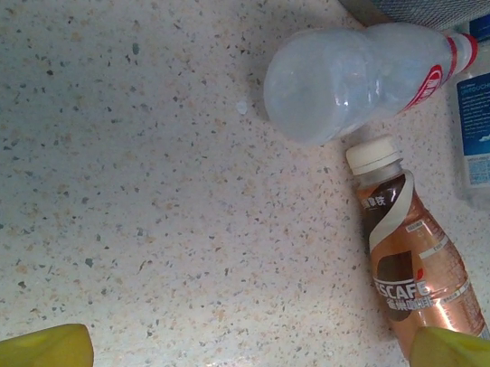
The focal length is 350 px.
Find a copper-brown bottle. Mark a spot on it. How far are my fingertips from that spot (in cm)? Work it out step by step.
Where the fingertips would meet: at (249, 345), depth ≈ 9.3 cm
Copper-brown bottle: at (422, 284), depth ≈ 21.8 cm
Forward = object depth − fingertip depth = 21.8 − 9.3 = 12.5 cm
Right of the fingertips ≈ 10.9 cm
Down from the fingertips ≈ 0.8 cm
Distance = √(forward² + right² + down²) = √(12.5² + 10.9² + 0.8²) = 16.6 cm
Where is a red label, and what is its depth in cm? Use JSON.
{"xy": [432, 81], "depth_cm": 21.4}
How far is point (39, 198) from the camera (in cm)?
15.1
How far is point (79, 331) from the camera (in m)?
0.087
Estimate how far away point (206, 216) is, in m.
0.192
